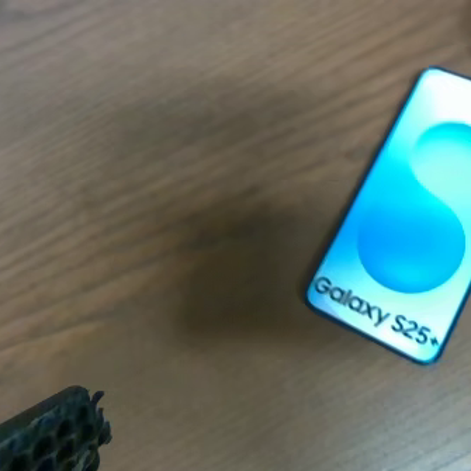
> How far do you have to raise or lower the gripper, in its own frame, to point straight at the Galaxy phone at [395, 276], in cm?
4.1 centimeters down.
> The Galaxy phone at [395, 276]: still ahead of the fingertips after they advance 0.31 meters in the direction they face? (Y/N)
N.
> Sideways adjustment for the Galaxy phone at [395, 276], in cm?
5.1 centimeters right.
